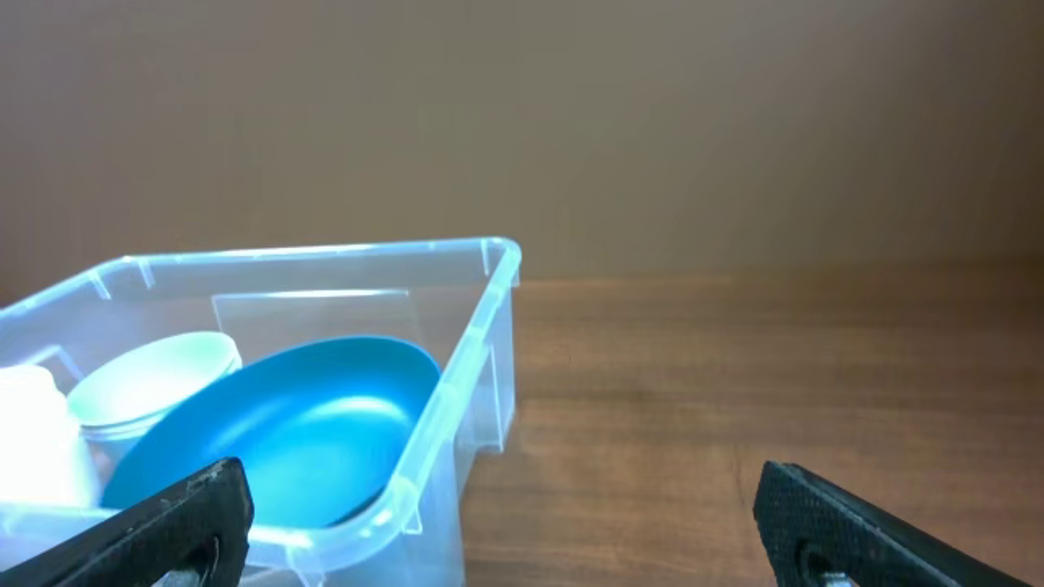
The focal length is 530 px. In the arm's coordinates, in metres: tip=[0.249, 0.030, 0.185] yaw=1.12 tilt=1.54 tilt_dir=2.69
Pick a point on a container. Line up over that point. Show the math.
Container: at (465, 353)
Going straight down, the gripper lands: below the image
Offset right in the image ≈ -0.031 m
Offset up in the image ≈ 0.137 m
Image right, in the arm's axes = (cos(yaw), sin(yaw)) = (cos(1.12), sin(1.12)) = (0.436, 0.900)
Image up, in the arm's axes = (-sin(yaw), cos(yaw)) = (-0.900, 0.436)
Move = offset right * image right + offset up * image up = -0.031 * (0.436, 0.900) + 0.137 * (-0.900, 0.436) = (-0.137, 0.032) m
New position = tip + move = (0.249, 0.030) + (-0.137, 0.032) = (0.112, 0.062) m
Distance to move = sqrt((-0.137)^2 + 0.032^2) = 0.141 m
Lined up before the move (within 0.02 m)? 0.141 >= 0.02, so no
